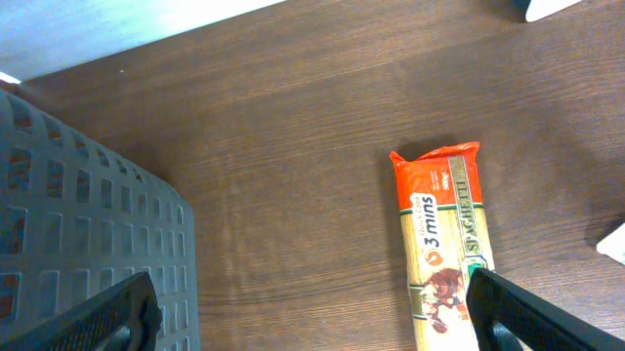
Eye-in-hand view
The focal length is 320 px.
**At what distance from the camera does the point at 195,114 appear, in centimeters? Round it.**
roughly 45 centimeters

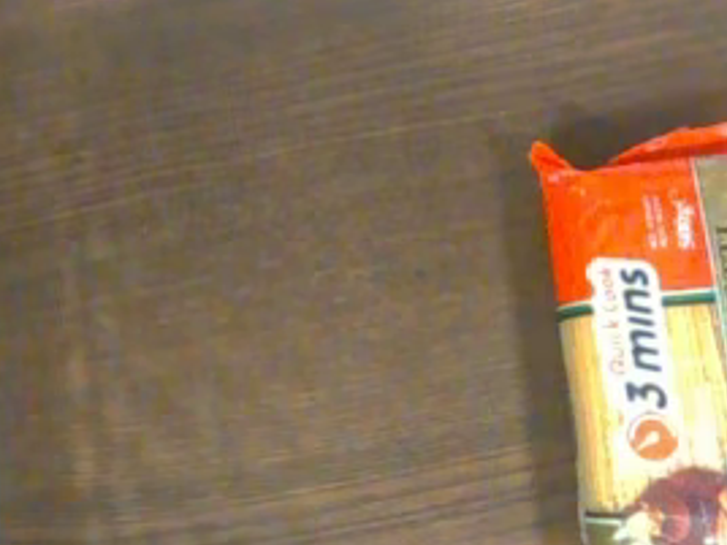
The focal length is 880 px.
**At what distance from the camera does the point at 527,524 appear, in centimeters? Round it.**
roughly 36 centimeters

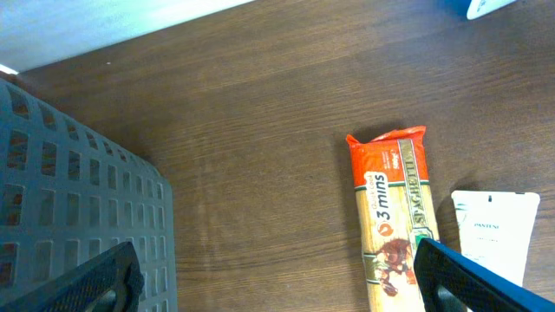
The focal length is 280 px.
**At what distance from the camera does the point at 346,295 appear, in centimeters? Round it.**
roughly 34 centimeters

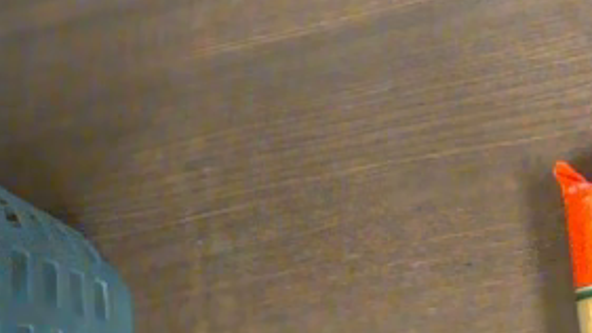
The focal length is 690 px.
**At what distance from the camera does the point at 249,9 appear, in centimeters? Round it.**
roughly 47 centimeters

